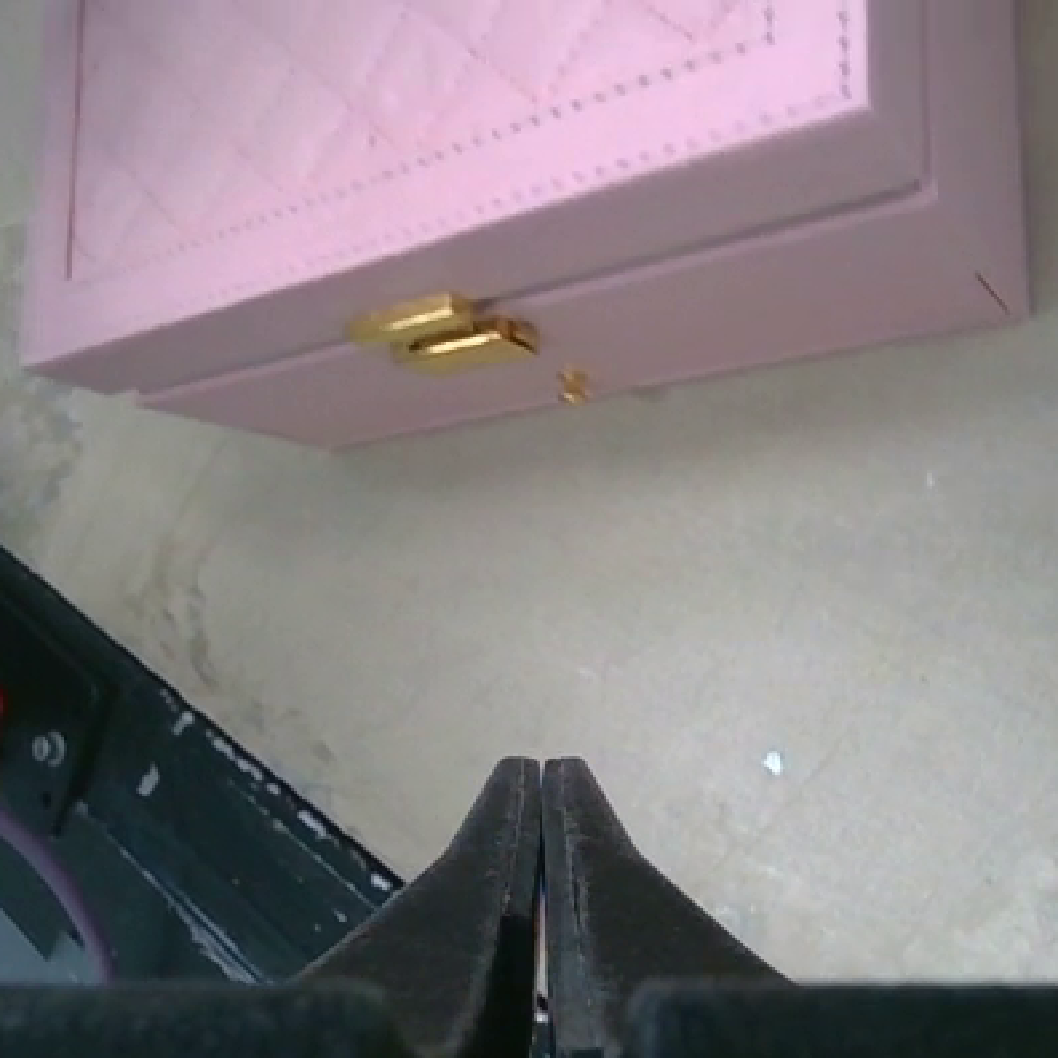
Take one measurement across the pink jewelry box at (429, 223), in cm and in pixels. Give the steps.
Physical size ≈ 25.0 cm
Opposite edges: (33, 223), (1021, 223)
Size in the image = 1021 − 33 = 988 px
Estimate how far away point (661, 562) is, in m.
0.32
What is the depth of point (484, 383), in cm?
31.4
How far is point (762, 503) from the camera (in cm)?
30.6
